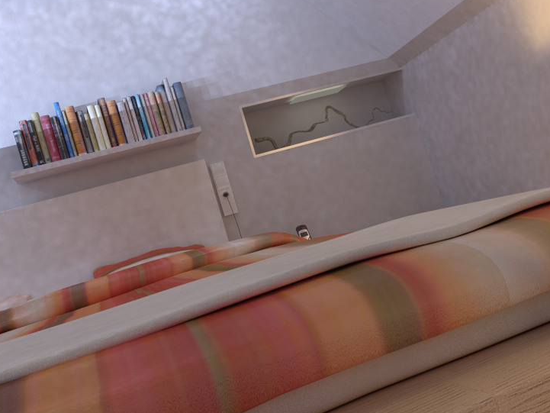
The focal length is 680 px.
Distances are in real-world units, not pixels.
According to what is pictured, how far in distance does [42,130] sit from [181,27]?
3.08 feet

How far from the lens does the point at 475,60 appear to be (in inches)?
129

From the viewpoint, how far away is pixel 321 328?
0.69m

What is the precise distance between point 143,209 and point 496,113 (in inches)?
71.4

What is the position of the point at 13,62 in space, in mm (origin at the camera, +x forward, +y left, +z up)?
(3468, 1316, 723)

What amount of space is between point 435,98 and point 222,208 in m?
1.33

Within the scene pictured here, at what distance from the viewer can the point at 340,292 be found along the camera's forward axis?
74 centimetres

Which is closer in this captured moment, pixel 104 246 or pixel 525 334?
pixel 525 334

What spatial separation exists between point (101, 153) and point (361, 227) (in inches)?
58.0

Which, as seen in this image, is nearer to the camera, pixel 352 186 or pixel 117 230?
pixel 117 230

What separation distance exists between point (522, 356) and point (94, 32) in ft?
10.8

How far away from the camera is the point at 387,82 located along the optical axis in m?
4.21

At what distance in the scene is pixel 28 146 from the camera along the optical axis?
3258 millimetres

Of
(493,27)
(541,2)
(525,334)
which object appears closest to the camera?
(525,334)

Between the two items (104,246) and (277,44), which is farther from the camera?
(277,44)

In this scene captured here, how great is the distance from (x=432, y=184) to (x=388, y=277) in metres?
3.31

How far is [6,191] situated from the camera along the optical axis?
340 centimetres

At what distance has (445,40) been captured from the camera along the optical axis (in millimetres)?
3465

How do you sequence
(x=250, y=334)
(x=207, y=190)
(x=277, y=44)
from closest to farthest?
(x=250, y=334), (x=207, y=190), (x=277, y=44)

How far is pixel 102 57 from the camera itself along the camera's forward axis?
141 inches

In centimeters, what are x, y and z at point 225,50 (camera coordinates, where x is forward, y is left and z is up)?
(374, 27, 86)

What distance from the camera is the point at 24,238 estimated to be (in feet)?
10.8

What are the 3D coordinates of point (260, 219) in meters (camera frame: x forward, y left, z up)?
(3.70, 0.08, -0.07)
